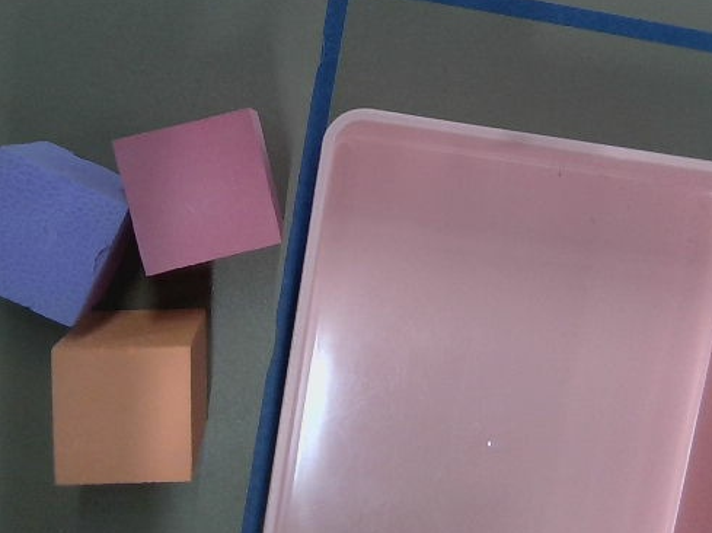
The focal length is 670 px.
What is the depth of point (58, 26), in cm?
33.4
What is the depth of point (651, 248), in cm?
36.0
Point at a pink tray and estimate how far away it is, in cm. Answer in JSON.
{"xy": [543, 338], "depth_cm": 36.2}
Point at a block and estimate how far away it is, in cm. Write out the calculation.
Pixel: (128, 367)
Edges: (127, 310), (133, 482)
Size in the image = √((133 − 127)² + (482 − 310)²) = 172 px
Actual size ≈ 8.2 cm
Depth = focal length × actual size / size in the image = 670 × 8.2 / 172 = 31.9 cm
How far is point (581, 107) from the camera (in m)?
0.351
